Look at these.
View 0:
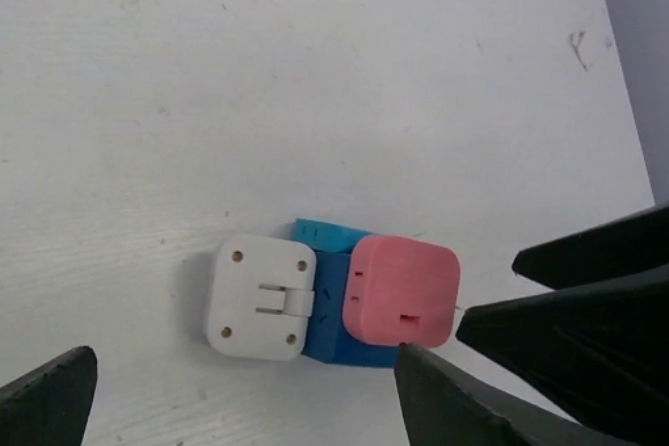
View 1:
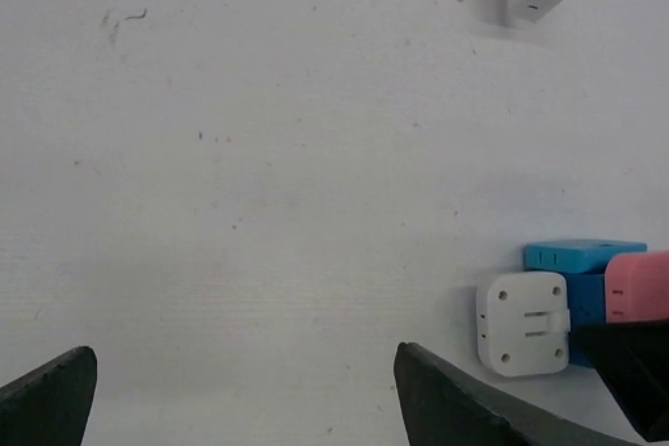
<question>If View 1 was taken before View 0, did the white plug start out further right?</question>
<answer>yes</answer>
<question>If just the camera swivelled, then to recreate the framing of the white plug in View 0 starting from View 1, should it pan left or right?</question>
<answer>right</answer>
